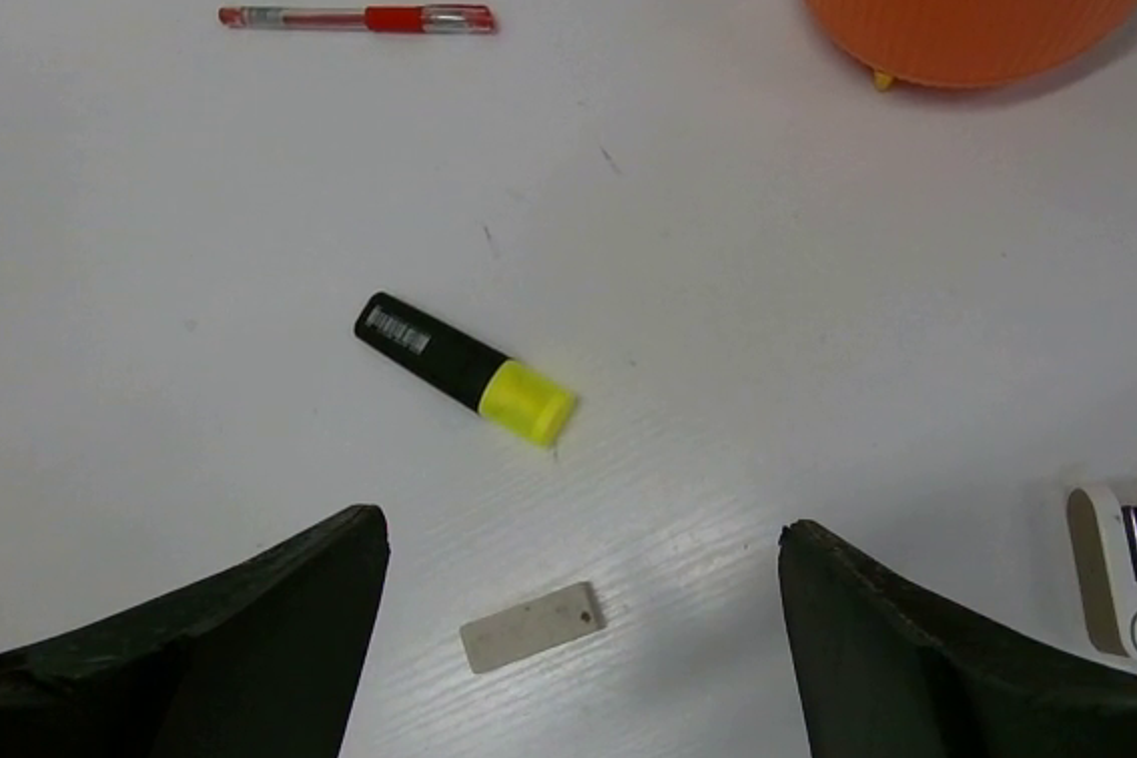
Prompt: Tell me: the eraser at (532, 628) or the red pen at (359, 19), which is nearer the camera? Use a full sentence.
Response: Looking at the eraser at (532, 628) and the red pen at (359, 19), what sits nearer the lens is the eraser.

Prompt: From the image, estimate how long the eraser at (532, 628) really is. Use a full sentence.
Response: At full length, the eraser at (532, 628) measures close to 2.2 in.

Prompt: Edge to edge, how wide is the eraser at (532, 628)? Use a full sentence.
Response: Side to side, the width of the eraser at (532, 628) is about 0.8 in.

Prompt: Find the distance between the highlighter at (464, 369) and the camera. Use a full sentence.
Response: The image puts the highlighter at (464, 369) at a depth of 13.1 in.

